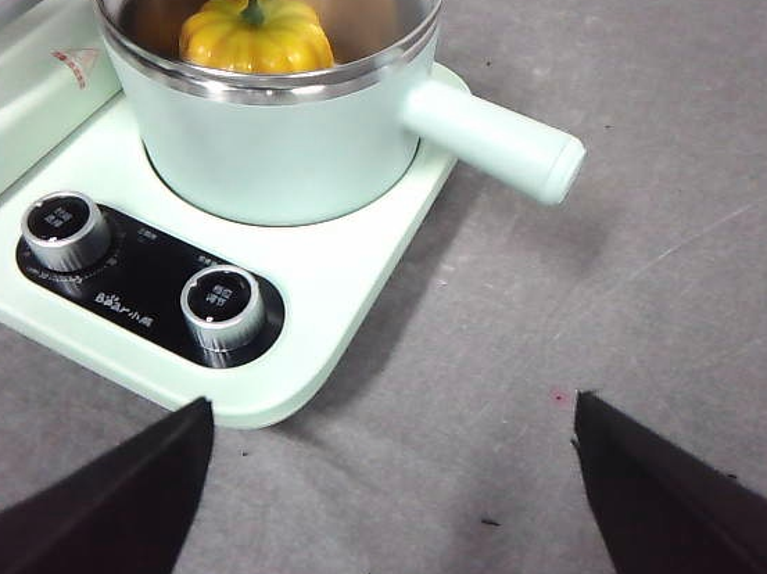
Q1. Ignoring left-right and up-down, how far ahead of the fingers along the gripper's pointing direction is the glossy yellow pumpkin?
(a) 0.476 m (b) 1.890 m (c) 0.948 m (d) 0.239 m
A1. d

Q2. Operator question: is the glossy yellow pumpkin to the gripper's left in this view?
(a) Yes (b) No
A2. a

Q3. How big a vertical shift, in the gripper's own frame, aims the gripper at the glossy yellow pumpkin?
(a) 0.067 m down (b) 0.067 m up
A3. b

